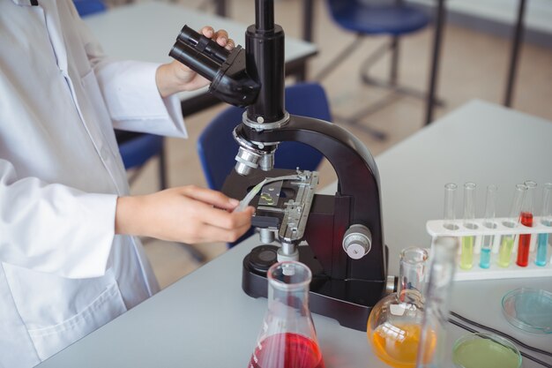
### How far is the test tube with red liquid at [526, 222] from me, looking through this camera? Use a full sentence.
Looking through the camera, the test tube with red liquid at [526, 222] is about 159 centimeters away.

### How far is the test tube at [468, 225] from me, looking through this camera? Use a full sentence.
Looking through the camera, the test tube at [468, 225] is about 161 centimeters away.

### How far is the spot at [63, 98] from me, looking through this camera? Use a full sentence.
Looking through the camera, the spot at [63, 98] is about 160 centimeters away.

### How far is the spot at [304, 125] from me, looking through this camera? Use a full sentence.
Looking through the camera, the spot at [304, 125] is about 144 centimeters away.

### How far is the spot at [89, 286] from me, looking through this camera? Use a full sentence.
Looking through the camera, the spot at [89, 286] is about 164 centimeters away.

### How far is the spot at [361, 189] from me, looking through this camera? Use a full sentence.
Looking through the camera, the spot at [361, 189] is about 147 centimeters away.

